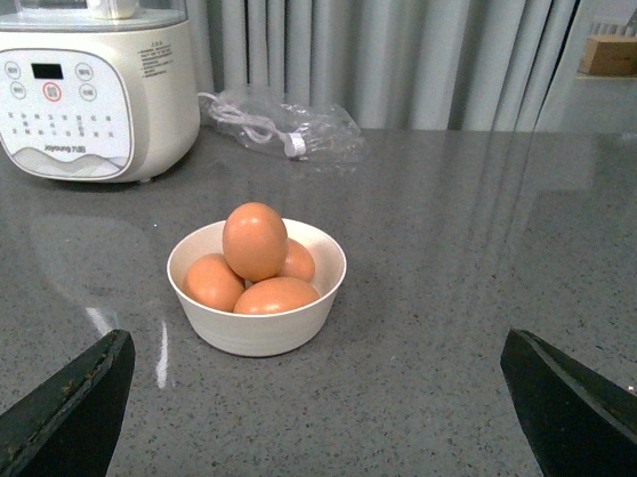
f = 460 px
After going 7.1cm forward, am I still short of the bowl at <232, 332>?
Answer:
yes
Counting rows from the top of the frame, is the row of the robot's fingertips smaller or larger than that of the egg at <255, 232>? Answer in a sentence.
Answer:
The row number is larger for the robot's fingertips.
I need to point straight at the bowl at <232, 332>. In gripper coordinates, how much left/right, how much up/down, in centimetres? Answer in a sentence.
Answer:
Move 3.2cm left and 11.3cm down.
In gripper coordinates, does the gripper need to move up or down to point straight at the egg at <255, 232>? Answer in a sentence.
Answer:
It's down in the gripper's frame.
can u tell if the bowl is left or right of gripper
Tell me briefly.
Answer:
Going by the photo, left.
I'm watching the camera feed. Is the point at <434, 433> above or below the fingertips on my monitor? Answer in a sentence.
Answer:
The point at <434, 433> appears below the fingertips in the photo.
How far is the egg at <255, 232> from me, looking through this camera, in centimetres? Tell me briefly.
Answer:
Maybe 28.1cm.
